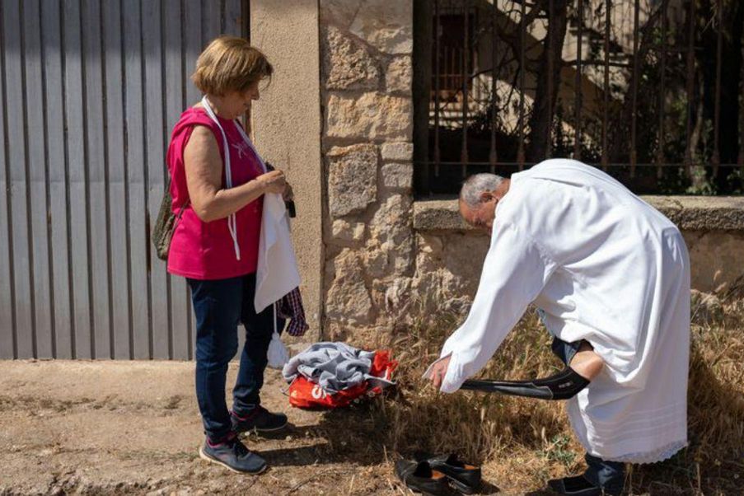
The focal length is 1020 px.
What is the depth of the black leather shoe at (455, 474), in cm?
379.7
